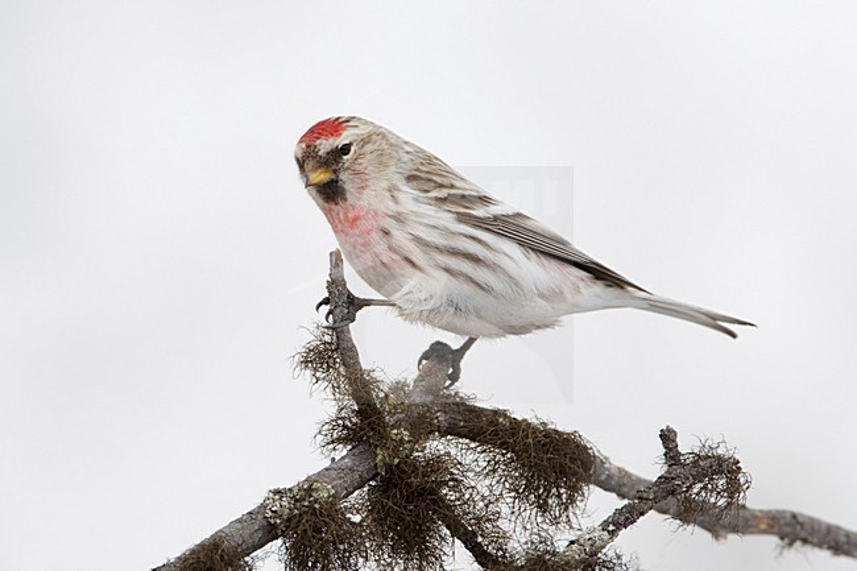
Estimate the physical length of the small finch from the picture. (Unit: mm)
119 millimetres.
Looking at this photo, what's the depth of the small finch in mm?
445 millimetres.
